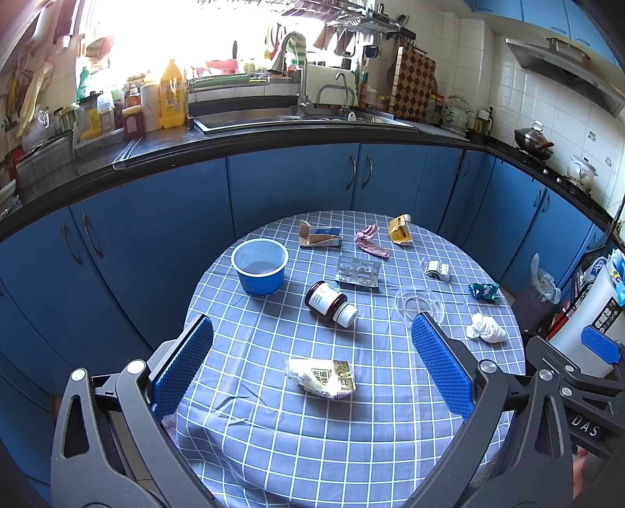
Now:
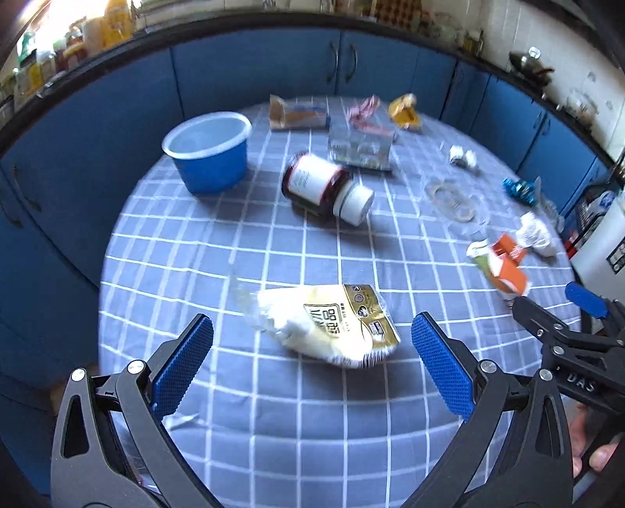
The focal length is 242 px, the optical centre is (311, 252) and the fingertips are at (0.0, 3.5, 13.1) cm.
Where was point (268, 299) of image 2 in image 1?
[293, 364]
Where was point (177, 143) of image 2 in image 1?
[238, 256]
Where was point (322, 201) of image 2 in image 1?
[327, 313]
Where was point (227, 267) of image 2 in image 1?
[270, 343]
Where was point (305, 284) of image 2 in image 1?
[313, 357]
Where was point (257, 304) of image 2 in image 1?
[287, 366]
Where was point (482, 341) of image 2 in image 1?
[416, 399]
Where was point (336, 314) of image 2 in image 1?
[327, 374]
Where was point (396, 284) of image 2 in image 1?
[364, 362]
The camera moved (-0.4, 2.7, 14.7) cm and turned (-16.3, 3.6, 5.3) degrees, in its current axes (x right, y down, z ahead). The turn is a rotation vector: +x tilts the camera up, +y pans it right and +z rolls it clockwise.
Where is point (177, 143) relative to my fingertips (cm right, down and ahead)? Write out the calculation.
Match in image 1: (238, 256)
Lens distortion: too large to triangulate
Depth by eye ≈ 20.0 cm
Right of the camera ≈ -13.5 cm
Down from the camera ≈ -11.0 cm
Offset = (right, down, depth) - fingertips = (-13.5, -11.0, 20.0) - (0.0, 3.5, 13.1) = (-13.5, -14.5, 6.9) cm
Would closing now pinch that exact spot? no
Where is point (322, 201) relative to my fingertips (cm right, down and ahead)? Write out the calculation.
Match in image 1: (327, 313)
Lens distortion: too large to triangulate
Depth by eye ≈ 17.7 cm
Right of the camera = (x - centre x) * depth / focal length = (322 - 311) * 17.7 / 242 = 0.8 cm
Down from the camera = (y - centre y) * depth / focal length = (201 - 252) * 17.7 / 242 = -3.7 cm
Offset = (right, down, depth) - fingertips = (0.8, -3.7, 17.7) - (0.0, 3.5, 13.1) = (0.8, -7.2, 4.6) cm
Would closing now pinch that exact spot? no
